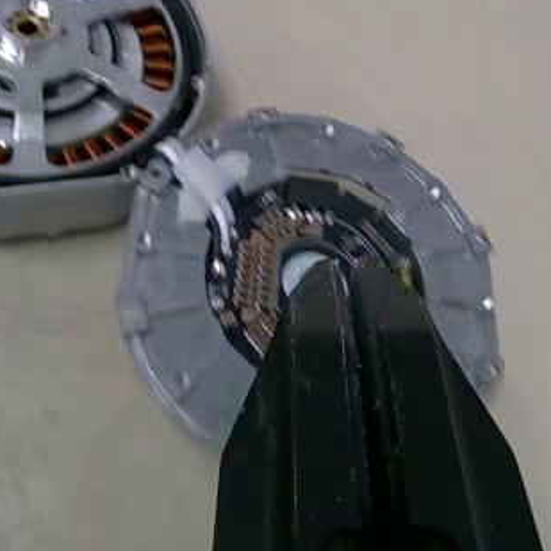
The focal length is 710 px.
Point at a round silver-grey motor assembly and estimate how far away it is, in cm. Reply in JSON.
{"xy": [243, 207], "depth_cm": 14.7}
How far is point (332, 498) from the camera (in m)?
0.061
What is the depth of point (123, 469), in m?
0.147
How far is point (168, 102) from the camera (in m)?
0.166
